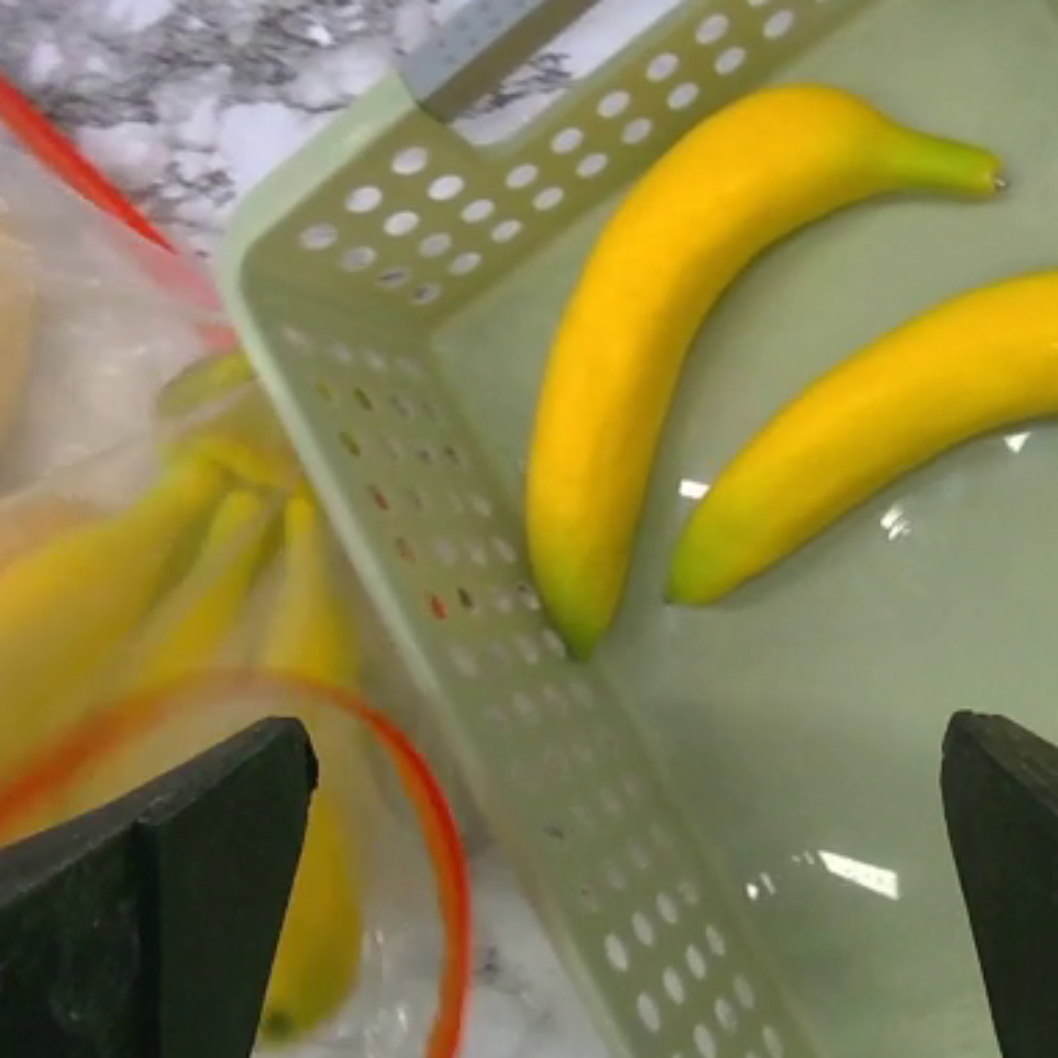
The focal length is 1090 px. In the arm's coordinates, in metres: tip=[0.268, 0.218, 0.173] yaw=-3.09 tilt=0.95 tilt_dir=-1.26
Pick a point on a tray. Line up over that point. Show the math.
Tray: at (477, 627)
Where the gripper would land: (831, 684)
Offset right in the picture ≈ -0.073 m
Offset up in the picture ≈ 0.016 m
Picture right, in the arm's axes = (cos(yaw), sin(yaw)) = (cos(-3.09), sin(-3.09)) = (-0.999, -0.052)
Picture up, in the arm's axes = (-sin(yaw), cos(yaw)) = (0.052, -0.999)
Move = offset right × picture right + offset up × picture up = -0.073 × (-0.999, -0.052) + 0.016 × (0.052, -0.999) = (0.074, -0.012) m
New position = tip + move = (0.268, 0.218) + (0.074, -0.012) = (0.342, 0.206) m
Length of the move = √(0.074² + (-0.012)²) = 0.075 m
Already lined up (within 0.02 m)? 0.075 ≥ 0.02, so no
